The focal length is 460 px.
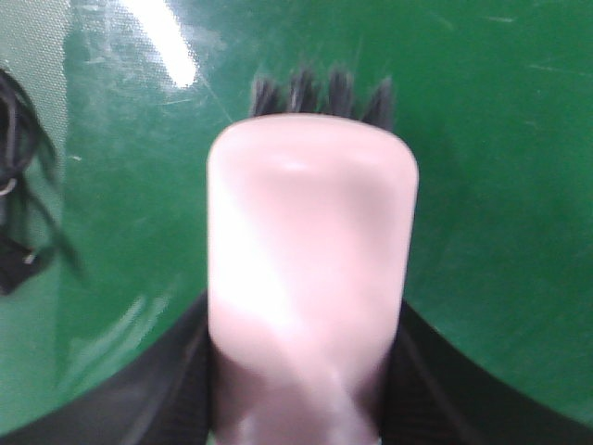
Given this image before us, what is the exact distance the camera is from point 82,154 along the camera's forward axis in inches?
7.99

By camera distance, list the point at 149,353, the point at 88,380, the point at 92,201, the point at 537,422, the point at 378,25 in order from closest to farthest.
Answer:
the point at 537,422 < the point at 149,353 < the point at 378,25 < the point at 92,201 < the point at 88,380

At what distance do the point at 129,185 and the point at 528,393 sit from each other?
0.725ft

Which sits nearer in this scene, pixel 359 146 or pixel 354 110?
pixel 359 146

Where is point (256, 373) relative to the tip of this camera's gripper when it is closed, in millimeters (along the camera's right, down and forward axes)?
(-9, 6, -21)

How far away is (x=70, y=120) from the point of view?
7.83 inches

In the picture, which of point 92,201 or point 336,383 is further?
point 92,201

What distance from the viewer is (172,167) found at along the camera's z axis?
204mm

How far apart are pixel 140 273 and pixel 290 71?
0.117 meters

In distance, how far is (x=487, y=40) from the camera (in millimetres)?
186

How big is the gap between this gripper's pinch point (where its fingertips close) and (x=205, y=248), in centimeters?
10.4

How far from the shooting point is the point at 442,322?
22.4 cm

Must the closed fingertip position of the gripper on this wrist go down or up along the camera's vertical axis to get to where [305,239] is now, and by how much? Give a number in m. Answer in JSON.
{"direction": "up", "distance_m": 0.024}

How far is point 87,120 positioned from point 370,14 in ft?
0.415

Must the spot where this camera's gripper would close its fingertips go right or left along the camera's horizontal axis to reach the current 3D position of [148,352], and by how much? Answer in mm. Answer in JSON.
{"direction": "left", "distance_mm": 29}

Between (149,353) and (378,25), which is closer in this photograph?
(149,353)

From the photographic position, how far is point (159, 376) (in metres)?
0.080

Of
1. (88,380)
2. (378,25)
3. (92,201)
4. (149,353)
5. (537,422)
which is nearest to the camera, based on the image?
(537,422)

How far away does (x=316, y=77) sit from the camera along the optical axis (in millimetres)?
194

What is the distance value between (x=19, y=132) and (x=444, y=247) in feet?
0.638

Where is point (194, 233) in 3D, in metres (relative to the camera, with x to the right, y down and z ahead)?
(-0.048, 0.012, 0.213)

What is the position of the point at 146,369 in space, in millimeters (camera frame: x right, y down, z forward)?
(-27, 29, 82)

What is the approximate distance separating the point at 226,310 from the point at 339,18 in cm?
13.4

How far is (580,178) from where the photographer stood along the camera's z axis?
201mm

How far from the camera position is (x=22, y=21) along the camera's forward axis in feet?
0.616

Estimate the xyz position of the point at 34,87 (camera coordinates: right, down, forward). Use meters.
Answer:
(-0.111, -0.051, 0.195)
